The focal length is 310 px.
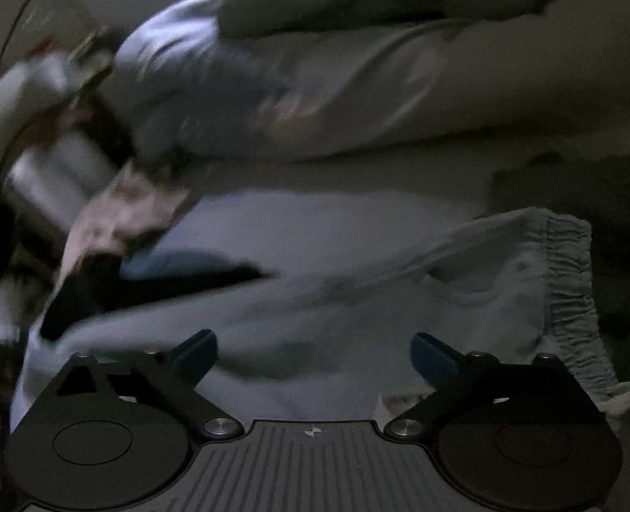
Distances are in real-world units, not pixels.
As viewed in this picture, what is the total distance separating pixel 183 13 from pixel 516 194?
0.718m

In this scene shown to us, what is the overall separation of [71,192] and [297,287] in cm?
98.5

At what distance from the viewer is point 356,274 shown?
283 millimetres

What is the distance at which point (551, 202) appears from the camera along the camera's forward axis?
0.742 ft

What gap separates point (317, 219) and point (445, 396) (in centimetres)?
32.8

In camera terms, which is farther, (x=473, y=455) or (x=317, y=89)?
(x=317, y=89)

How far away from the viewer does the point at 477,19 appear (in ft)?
0.883

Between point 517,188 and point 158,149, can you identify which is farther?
point 158,149

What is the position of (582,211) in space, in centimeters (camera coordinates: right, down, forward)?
(23.8, -4.0, 20.1)

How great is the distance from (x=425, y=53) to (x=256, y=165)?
0.315 m

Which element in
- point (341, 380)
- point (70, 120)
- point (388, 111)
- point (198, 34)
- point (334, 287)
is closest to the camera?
point (341, 380)

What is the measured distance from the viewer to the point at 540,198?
9.31 inches

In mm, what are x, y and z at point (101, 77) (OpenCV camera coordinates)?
(-799, -672, 833)

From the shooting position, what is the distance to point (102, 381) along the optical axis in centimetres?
6.4

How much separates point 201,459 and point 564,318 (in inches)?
9.98

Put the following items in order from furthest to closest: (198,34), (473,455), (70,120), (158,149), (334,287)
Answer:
1. (70,120)
2. (158,149)
3. (198,34)
4. (334,287)
5. (473,455)

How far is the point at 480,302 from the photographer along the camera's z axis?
0.224 meters

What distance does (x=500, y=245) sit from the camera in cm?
23.6

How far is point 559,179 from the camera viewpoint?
226 millimetres

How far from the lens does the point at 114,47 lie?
851 millimetres

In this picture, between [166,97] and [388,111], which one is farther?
[166,97]

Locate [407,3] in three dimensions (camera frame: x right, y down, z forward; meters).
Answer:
(0.131, -0.361, 0.324)
